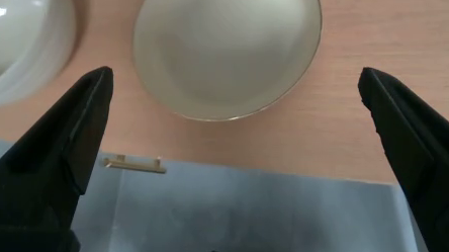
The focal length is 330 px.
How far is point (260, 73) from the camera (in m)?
0.28
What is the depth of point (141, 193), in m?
1.08
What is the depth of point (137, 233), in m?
1.06
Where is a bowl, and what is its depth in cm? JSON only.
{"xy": [228, 26], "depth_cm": 29.8}
